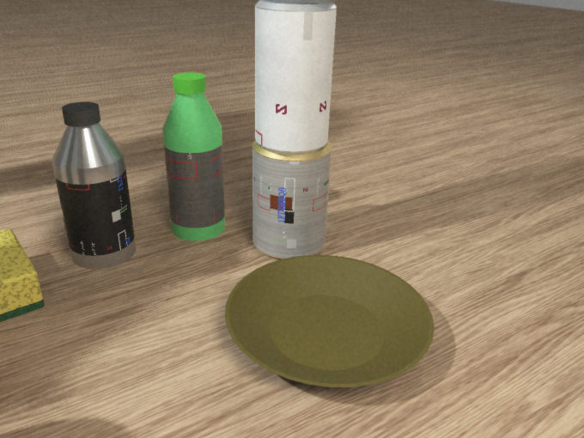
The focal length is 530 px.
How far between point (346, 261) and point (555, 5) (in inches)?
102.02

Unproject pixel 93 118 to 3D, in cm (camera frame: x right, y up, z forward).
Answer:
(-16.9, 8.5, 44.1)

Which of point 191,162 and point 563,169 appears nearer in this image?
point 191,162

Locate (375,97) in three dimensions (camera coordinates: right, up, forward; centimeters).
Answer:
(16.5, 24.0, 104.4)

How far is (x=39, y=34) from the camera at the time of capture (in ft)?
5.202

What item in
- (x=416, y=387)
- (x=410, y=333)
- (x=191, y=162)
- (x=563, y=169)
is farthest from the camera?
(x=563, y=169)

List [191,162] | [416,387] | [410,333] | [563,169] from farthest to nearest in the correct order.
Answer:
[563,169]
[191,162]
[410,333]
[416,387]

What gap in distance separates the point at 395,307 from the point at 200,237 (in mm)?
214

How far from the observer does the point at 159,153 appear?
0.750 m

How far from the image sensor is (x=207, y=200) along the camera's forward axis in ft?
1.709

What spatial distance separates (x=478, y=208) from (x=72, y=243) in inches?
17.63

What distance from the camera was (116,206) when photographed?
470 mm

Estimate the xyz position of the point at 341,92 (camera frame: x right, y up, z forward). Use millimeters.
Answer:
(100, 258, 1072)

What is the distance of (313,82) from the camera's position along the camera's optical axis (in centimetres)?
42.8

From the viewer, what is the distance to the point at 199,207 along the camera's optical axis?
1.708 feet

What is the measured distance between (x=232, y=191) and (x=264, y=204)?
6.54 inches

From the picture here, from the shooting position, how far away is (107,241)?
0.477m

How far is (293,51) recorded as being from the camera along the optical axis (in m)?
0.412

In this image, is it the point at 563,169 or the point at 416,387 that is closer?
the point at 416,387

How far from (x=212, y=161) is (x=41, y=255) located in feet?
0.625

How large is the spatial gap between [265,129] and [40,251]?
0.845 feet

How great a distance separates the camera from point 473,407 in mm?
358

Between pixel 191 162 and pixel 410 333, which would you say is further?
pixel 191 162
